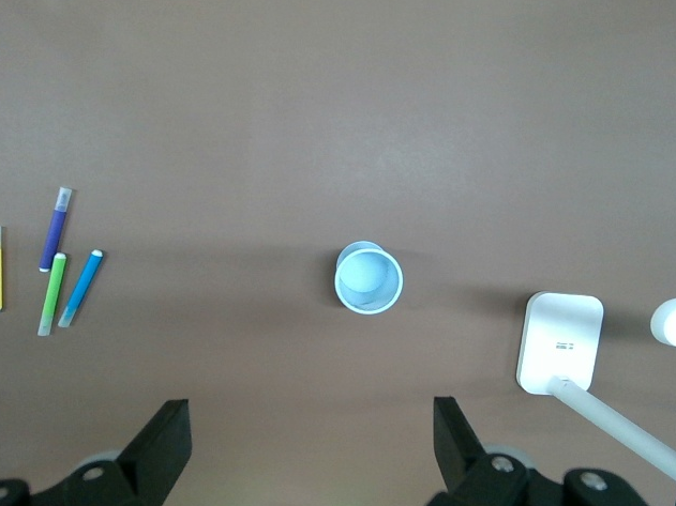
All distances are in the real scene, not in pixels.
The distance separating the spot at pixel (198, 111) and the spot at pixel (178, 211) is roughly 15.0 centimetres.
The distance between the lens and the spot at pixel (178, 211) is 62.4 centimetres.
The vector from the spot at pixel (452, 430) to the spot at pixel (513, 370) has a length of 62.0 centimetres.
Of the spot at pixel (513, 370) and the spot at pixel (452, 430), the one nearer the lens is the spot at pixel (452, 430).
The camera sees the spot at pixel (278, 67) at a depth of 60.2 centimetres.
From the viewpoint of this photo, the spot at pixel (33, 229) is 62.1 centimetres away.
